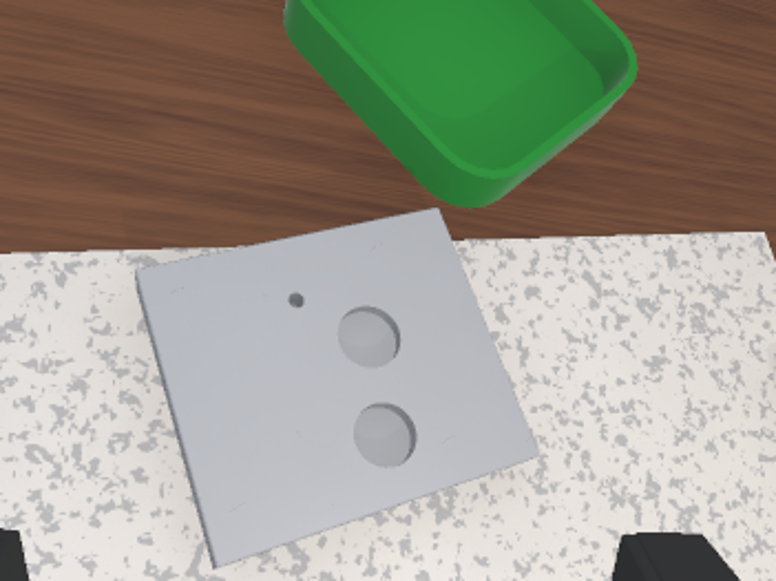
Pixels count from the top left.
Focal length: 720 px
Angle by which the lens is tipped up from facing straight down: 29°
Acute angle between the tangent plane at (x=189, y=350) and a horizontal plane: 0°
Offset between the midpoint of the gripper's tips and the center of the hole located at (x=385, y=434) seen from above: 6.0 centimeters
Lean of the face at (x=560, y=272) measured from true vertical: 90°
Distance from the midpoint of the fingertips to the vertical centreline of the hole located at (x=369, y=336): 8.3 centimeters
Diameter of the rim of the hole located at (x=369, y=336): 2.1 centimeters
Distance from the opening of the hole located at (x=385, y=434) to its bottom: 0.6 centimeters
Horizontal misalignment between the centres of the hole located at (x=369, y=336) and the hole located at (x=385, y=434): 3.2 centimeters
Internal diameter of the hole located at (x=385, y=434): 2.0 centimeters
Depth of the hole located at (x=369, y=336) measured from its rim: 0.5 centimeters
